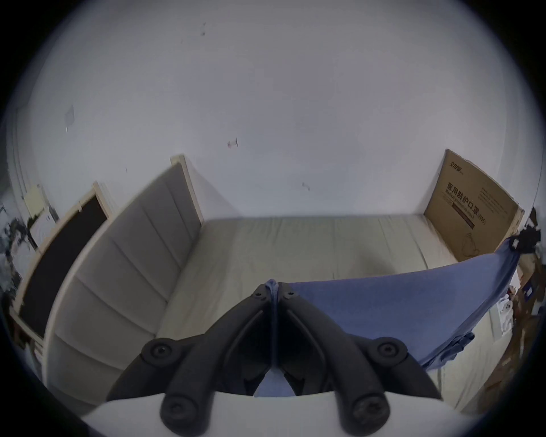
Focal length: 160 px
Input: What's the range from the camera to the spot at [252, 241] in centimetres? No need to be exact. Say it as you would aloud.
Output: Seventy-three centimetres
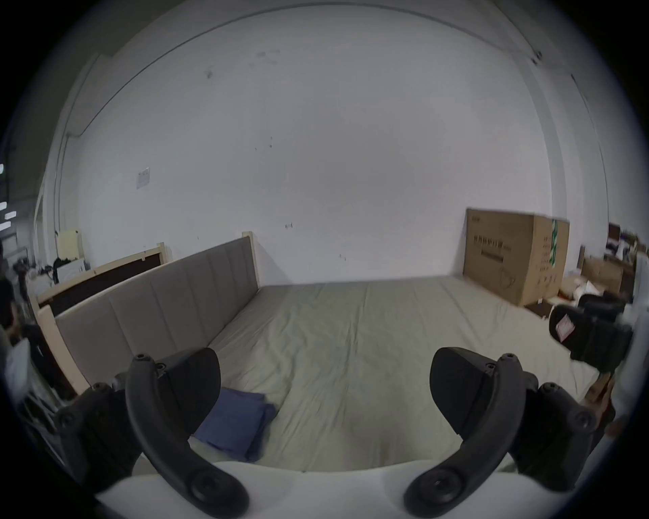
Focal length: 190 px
Input: What's the range from the camera to the spot at [340, 158] in centimetres? No need to be exact. Say it as you would aloud.
Output: One hundred eight centimetres
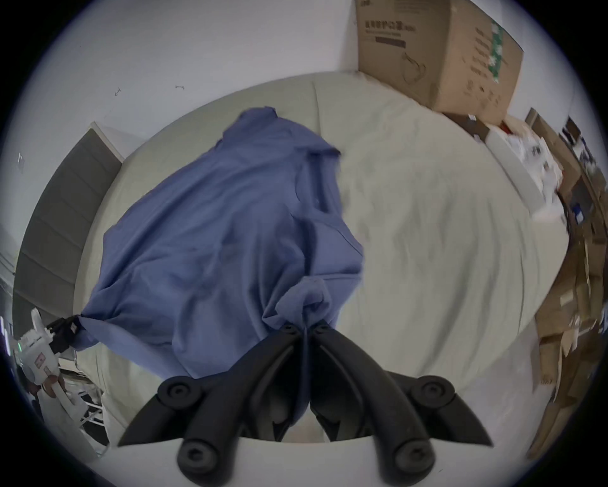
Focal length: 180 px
Input: What's the range from the camera to the spot at [371, 191] in centimetres? No need to be exact. Say it as you would aloud.
Output: Twenty-four centimetres
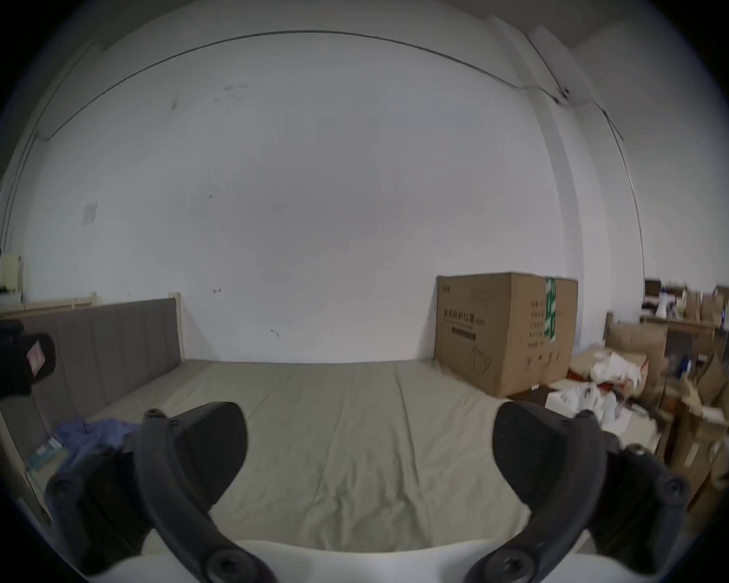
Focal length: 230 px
Input: What's the range from the camera to the spot at [215, 299] in centimetres? No need to be exact. Say it as you would aloud.
Output: One hundred nine centimetres
